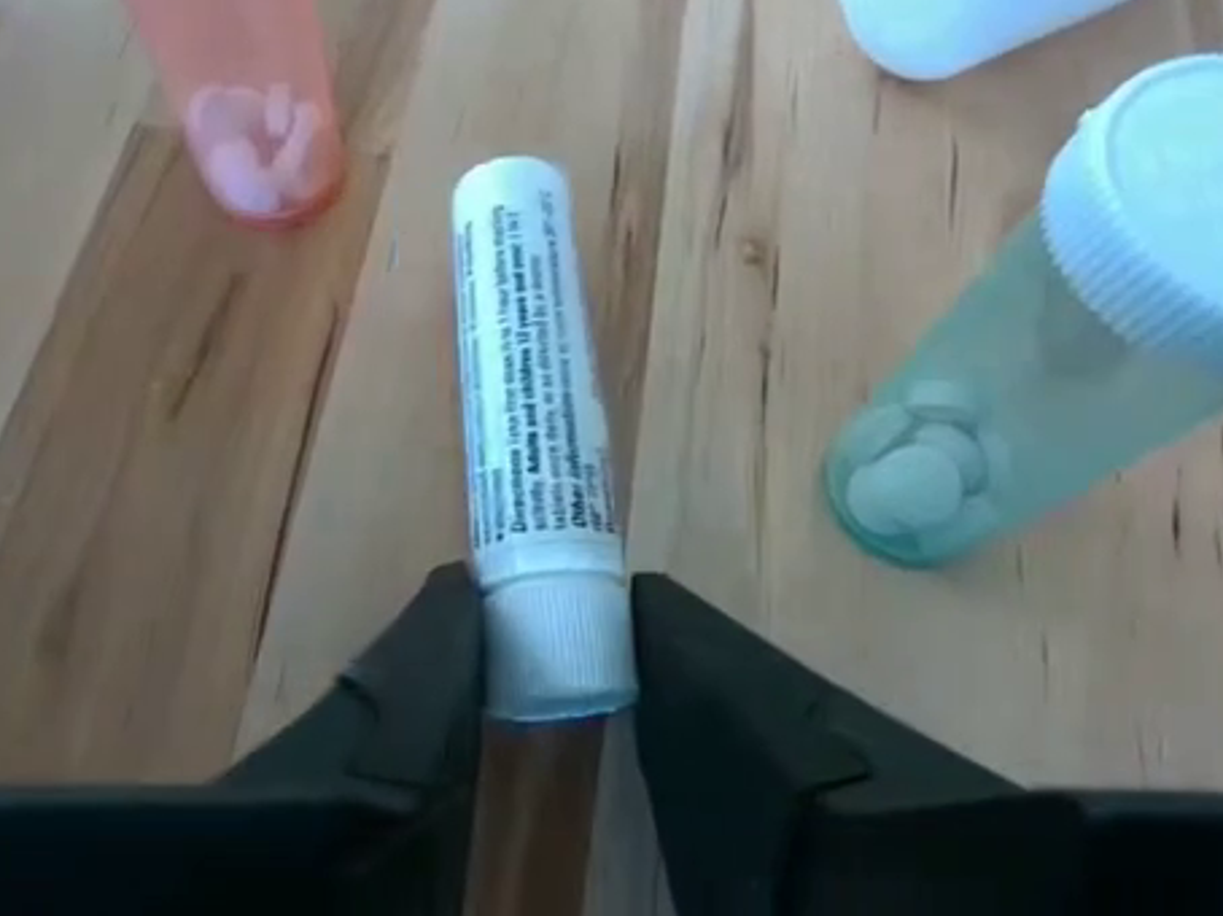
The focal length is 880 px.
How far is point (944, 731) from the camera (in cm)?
10.5
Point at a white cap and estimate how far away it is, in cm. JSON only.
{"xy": [1194, 200], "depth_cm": 6.2}
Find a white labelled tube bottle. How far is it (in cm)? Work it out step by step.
Pixel: (542, 507)
Opposite edges: (468, 445), (604, 431)
Span in the image = sqrt((604 - 468)^2 + (445 - 431)^2) = 137 px
Real span ≈ 1.7 cm
Depth = focal length * real span / span in the image = 880 * 1.7 / 137 = 10.9 cm
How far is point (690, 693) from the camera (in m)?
0.080
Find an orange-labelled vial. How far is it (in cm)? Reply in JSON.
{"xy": [230, 25], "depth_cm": 10.5}
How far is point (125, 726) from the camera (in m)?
0.105
